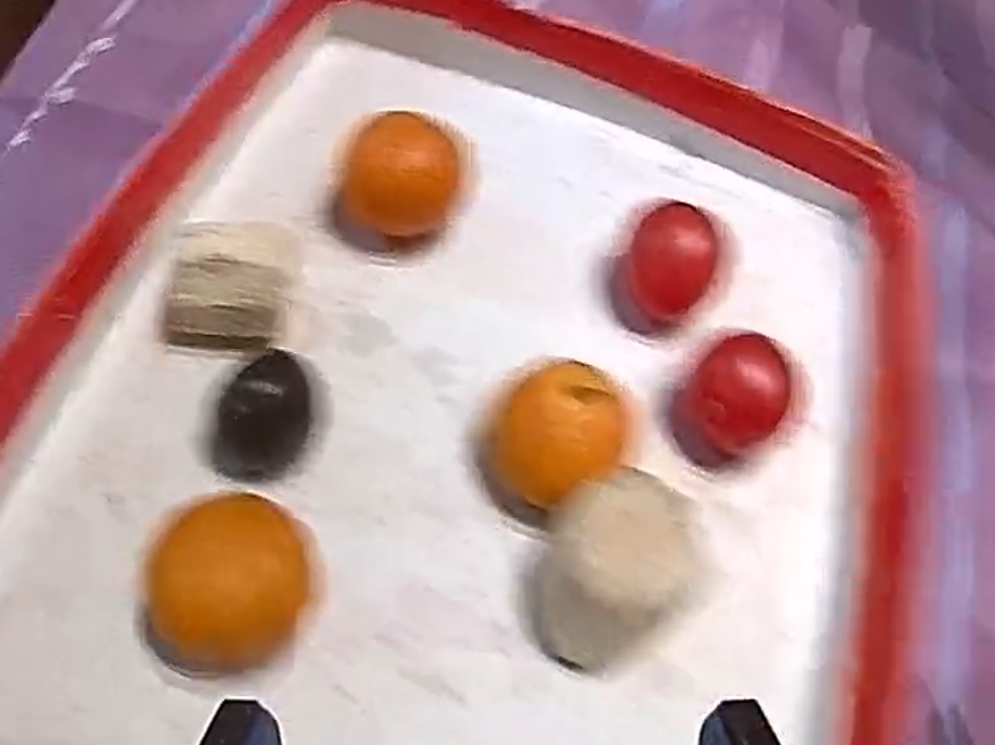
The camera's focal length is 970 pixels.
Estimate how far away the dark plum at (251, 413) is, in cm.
21.5
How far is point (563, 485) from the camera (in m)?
0.210
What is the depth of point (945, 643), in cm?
23.1
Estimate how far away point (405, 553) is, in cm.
21.6
